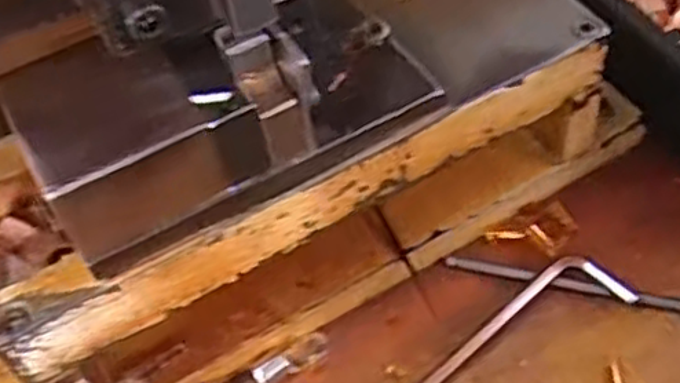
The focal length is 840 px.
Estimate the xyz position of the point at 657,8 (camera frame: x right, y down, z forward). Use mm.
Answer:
(164, -94, 427)

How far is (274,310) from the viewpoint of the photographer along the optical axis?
0.338 metres

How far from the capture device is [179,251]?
0.276 metres

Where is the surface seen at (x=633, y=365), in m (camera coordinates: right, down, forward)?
(0.113, 0.067, 0.316)

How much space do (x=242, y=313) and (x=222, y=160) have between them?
0.307 feet

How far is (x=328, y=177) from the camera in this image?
0.290 metres

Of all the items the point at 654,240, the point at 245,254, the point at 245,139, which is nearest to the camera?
the point at 245,139

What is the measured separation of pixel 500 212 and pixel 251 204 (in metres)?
0.127

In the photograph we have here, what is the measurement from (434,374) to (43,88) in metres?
0.173

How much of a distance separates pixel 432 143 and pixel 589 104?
0.082 meters

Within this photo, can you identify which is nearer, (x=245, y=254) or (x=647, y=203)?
(x=245, y=254)

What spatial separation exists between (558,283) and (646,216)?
0.061 m

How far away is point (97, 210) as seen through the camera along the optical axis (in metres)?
0.251

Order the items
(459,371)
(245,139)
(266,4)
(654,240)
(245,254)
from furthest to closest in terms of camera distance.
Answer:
(654,240) → (459,371) → (245,254) → (245,139) → (266,4)

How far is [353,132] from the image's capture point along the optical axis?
286 mm

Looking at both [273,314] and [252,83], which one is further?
[273,314]

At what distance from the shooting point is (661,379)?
31.2 centimetres

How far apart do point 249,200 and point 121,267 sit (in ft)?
0.148

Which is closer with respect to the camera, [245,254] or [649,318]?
[245,254]

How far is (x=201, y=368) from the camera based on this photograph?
33.0 cm

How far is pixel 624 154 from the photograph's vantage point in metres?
0.381

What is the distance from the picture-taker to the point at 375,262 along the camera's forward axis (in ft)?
1.133

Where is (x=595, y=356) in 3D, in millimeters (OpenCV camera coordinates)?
(100, 64, 321)
